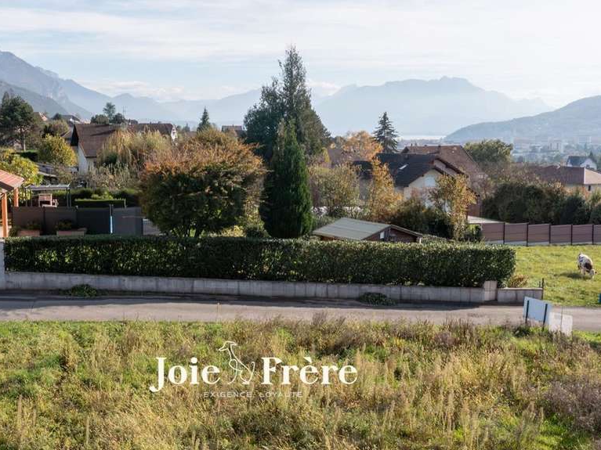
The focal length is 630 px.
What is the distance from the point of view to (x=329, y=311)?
61.4 ft

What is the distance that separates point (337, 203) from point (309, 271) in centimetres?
1830

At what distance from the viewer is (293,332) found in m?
15.2

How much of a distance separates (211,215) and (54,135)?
159ft

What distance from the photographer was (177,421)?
9.71 m

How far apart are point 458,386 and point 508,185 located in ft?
126

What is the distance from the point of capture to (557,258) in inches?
1253

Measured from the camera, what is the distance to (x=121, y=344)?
1338cm

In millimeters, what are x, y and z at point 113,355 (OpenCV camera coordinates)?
(-3758, 2626, 12483)

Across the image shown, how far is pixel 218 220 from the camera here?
21.3 meters

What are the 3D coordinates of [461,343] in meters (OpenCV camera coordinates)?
(3.70, 2.74, 15.02)

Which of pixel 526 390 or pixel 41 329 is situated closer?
pixel 526 390

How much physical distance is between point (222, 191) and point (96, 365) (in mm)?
9703

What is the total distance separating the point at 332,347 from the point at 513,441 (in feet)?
16.4

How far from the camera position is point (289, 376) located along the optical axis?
464 inches

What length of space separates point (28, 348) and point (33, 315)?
12.1ft

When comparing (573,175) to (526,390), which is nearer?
(526,390)

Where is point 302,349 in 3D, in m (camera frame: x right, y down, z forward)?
(0.04, 2.68, 13.68)

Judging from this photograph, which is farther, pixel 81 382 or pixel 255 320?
pixel 255 320

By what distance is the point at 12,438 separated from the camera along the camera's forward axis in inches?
354

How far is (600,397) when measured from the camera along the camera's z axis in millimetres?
11451

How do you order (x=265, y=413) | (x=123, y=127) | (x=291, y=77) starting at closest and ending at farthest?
(x=265, y=413), (x=291, y=77), (x=123, y=127)

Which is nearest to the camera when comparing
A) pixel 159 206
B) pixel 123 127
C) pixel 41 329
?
pixel 41 329
